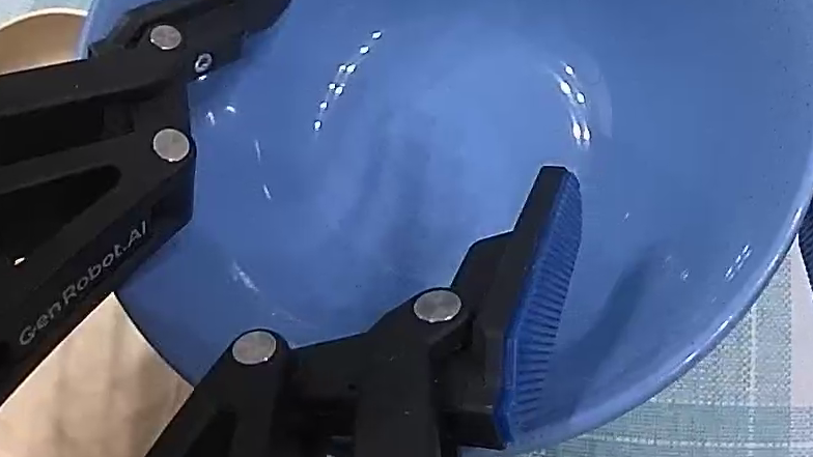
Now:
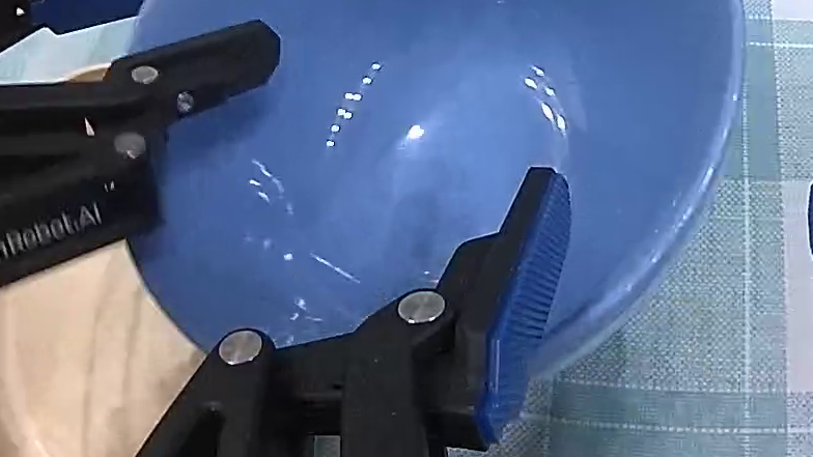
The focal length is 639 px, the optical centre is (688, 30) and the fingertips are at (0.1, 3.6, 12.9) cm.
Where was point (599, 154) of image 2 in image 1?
[613, 153]
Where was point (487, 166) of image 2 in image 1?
[483, 159]
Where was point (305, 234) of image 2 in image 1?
[291, 217]
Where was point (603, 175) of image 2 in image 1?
[614, 175]
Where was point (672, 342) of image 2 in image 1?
[676, 352]
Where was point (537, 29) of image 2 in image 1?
[547, 12]
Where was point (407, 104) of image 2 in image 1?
[402, 82]
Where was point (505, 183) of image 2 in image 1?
[512, 179]
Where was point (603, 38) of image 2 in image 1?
[624, 29]
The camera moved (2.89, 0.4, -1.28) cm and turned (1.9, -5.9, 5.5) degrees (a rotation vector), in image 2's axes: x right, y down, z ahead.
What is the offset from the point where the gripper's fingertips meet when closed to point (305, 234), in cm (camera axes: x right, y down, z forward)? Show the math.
Same point in image 1: (291, 217)
Lens distortion: too large to triangulate
Estimated depth ≈ 15.3 cm
Right of the camera ≈ -11.1 cm
Down from the camera ≈ 5.9 cm
Offset = (right, down, depth) - fingertips = (-11.1, 5.9, 15.3) - (0.1, 3.6, 12.9) = (-11.2, 2.3, 2.4) cm
Between the fingers? no
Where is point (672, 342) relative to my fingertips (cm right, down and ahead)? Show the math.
Same point in image 1: (676, 352)
Lens distortion: large, but it mostly cancels out here
Without the rotation = (676, 352) rotated by (-1.9, 5.9, -5.5) degrees = (775, 377)
Shift in x = 775 - 672 = 103 px
Pixels from centre = 775 - 688 = 87 px
Depth = (focal length * move right - pixels from centre * move ahead) / shift = (639 * 2.89 - 87 * (-1.28)) / 103 = (1846.71 - (-111.36)) / 103 = 1958.07 / 103 = 19.0 cm
Right of the camera ≈ -0.5 cm
Down from the camera ≈ 10.2 cm
Offset = (right, down, depth) - fingertips = (-0.5, 10.2, 19.0) - (0.1, 3.6, 12.9) = (-0.6, 6.6, 6.1) cm
Between the fingers? no
